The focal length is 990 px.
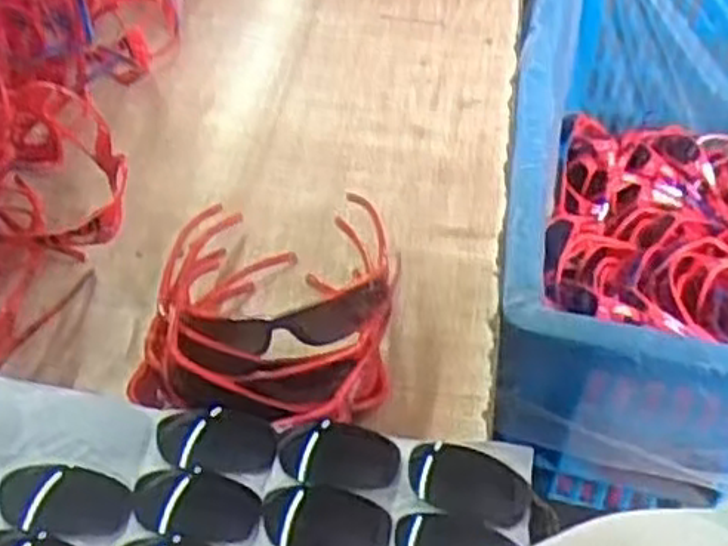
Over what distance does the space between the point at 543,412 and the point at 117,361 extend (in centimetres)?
28.2

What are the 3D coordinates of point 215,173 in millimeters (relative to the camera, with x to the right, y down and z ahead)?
(-106, -70, 701)

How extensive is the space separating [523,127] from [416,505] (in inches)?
16.23

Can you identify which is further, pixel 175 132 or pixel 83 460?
pixel 175 132

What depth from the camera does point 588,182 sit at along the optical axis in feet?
3.776

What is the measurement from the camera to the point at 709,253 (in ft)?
3.271

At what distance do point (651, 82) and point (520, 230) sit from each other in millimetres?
622

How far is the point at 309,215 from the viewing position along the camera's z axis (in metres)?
0.678

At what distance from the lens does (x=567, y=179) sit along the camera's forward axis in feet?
3.800

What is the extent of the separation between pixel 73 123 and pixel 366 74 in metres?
0.253

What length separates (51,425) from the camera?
44.5 centimetres

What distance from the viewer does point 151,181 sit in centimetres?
68.9

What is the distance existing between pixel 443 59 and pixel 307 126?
0.166m

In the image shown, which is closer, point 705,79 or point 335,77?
point 335,77

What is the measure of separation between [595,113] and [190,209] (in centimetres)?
71.0

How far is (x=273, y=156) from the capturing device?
0.722m

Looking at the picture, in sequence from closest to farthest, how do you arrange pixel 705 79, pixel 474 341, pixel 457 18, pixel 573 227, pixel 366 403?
pixel 366 403 → pixel 474 341 → pixel 457 18 → pixel 573 227 → pixel 705 79

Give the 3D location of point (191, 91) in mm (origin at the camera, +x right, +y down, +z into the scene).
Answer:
(-136, -144, 781)

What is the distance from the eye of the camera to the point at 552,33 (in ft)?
2.780

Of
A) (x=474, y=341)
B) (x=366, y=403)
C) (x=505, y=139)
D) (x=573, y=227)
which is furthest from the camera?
(x=573, y=227)

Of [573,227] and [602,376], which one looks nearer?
[602,376]

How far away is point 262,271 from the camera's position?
24.88 inches

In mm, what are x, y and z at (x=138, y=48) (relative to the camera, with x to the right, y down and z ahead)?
(-176, -176, 772)
